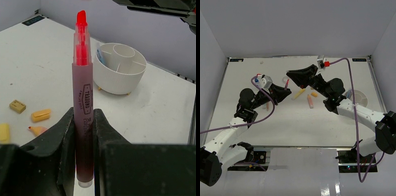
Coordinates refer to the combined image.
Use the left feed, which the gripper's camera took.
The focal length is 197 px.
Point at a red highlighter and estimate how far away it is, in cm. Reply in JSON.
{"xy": [82, 84], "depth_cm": 10.3}
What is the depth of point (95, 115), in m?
0.13
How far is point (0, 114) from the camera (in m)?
0.46
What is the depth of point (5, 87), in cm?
51.9
